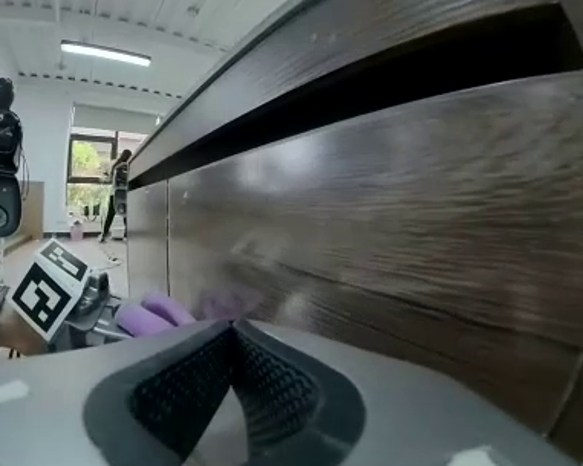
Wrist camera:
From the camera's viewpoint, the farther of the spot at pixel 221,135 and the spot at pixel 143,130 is the spot at pixel 143,130.
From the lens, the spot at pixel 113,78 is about 2.81 m away.
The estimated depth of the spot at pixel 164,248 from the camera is 0.30 m.
